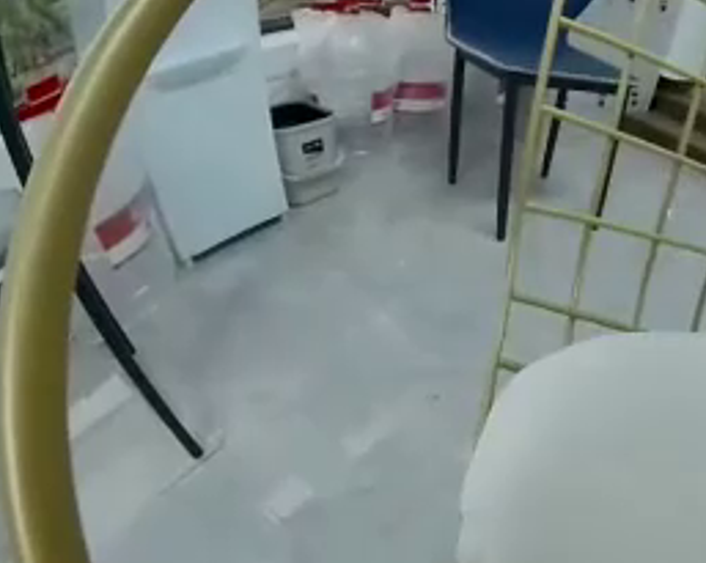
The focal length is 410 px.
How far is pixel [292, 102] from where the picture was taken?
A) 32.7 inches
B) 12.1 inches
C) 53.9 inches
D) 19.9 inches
C)
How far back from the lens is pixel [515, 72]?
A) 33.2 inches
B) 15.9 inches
A)
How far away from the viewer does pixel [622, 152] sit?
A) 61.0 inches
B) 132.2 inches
A)
